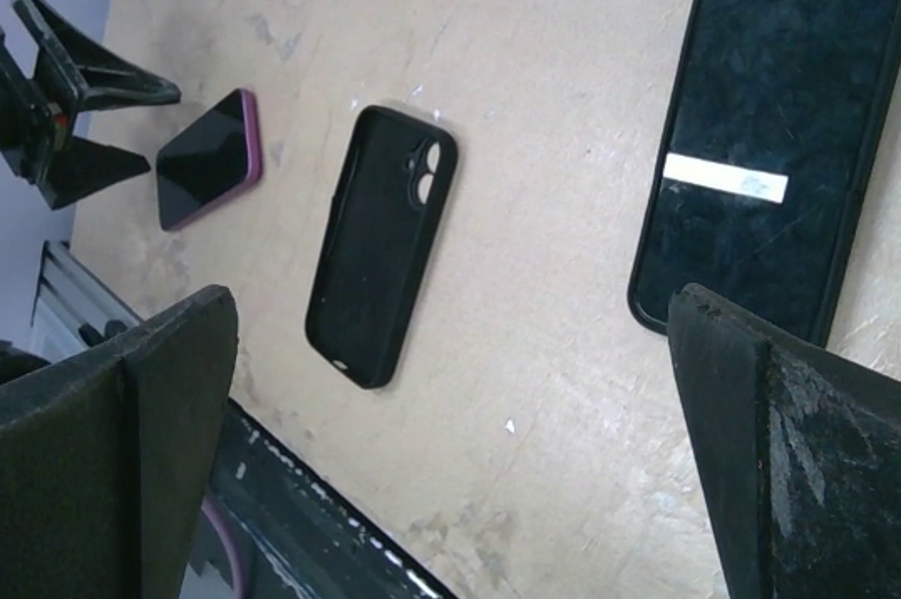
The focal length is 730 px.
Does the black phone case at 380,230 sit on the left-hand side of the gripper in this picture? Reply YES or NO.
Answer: YES
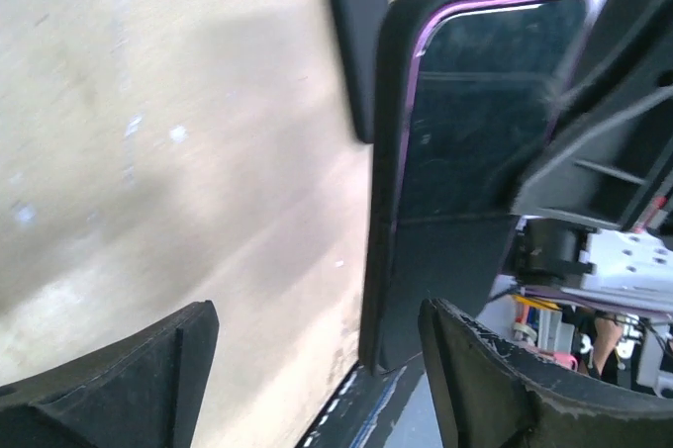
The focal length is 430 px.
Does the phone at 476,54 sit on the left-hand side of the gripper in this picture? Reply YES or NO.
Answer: NO
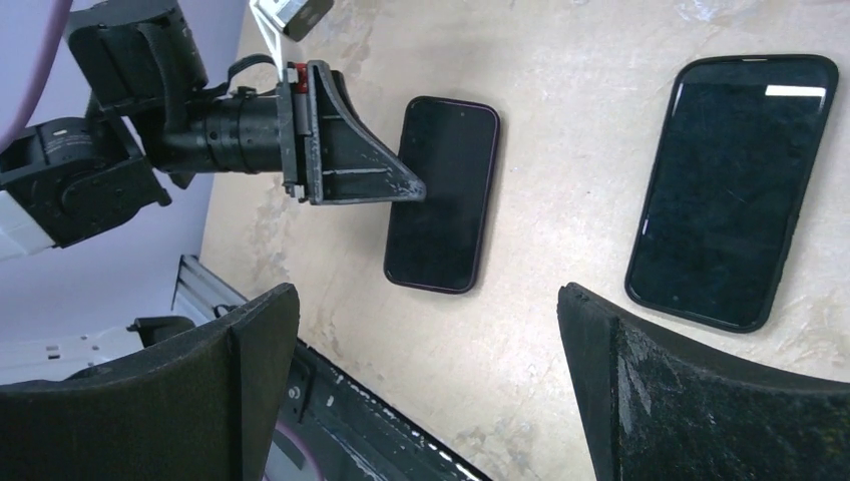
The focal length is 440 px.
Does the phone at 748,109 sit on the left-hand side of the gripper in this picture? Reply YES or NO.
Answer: NO
